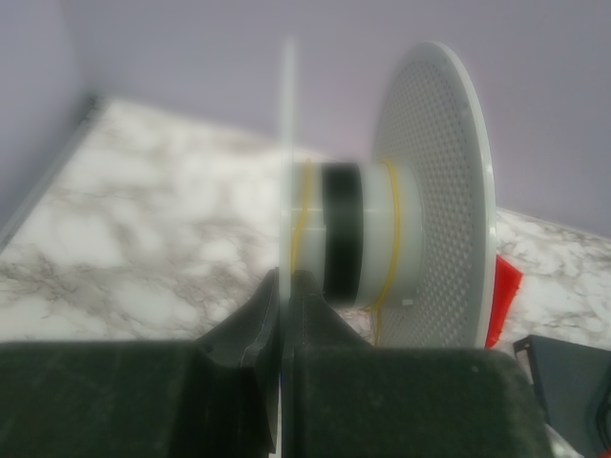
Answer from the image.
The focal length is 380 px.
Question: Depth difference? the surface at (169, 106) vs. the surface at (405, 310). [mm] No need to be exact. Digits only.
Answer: 495

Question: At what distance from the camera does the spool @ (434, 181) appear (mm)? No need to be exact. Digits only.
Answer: 155

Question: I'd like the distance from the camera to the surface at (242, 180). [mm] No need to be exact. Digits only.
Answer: 639

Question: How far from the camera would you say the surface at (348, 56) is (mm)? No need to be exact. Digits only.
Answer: 562

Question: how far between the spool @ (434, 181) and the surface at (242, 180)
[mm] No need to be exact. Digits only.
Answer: 515

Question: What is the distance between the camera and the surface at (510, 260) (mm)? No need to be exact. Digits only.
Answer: 689

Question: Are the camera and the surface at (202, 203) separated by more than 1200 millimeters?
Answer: no

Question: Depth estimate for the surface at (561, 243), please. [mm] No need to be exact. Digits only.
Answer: 746

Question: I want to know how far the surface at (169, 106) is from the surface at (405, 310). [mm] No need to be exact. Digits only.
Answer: 640

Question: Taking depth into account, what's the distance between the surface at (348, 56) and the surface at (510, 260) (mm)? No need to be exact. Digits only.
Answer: 463

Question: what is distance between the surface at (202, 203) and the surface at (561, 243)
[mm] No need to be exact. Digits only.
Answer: 699

